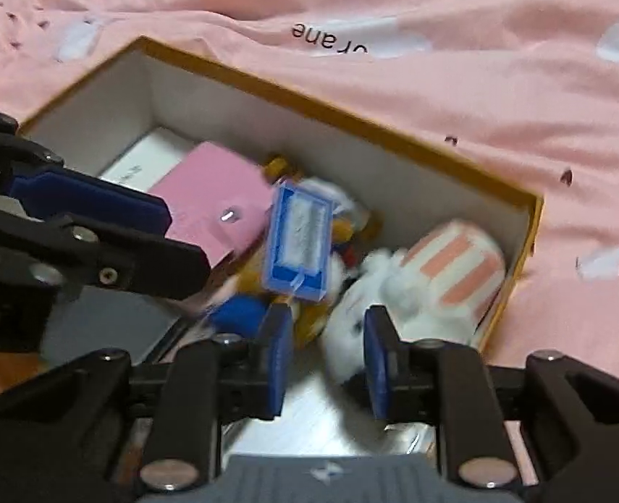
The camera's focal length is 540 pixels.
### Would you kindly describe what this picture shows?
A robot gripper is positioned over an open box holding a pink case, a white plush-looking toy, a blue-edged tag and other small items, all resting on pink patterned fabric.

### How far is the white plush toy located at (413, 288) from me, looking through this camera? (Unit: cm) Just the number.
28.1

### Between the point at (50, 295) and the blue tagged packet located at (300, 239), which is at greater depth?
blue tagged packet located at (300, 239)

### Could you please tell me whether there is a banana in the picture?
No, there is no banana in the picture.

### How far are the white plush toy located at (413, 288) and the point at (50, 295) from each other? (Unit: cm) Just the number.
20.3

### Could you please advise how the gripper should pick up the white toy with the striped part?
Grip it gently and lift slowly.

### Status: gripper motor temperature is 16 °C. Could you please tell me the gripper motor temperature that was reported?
The reported gripper motor temperature is 16 °C.

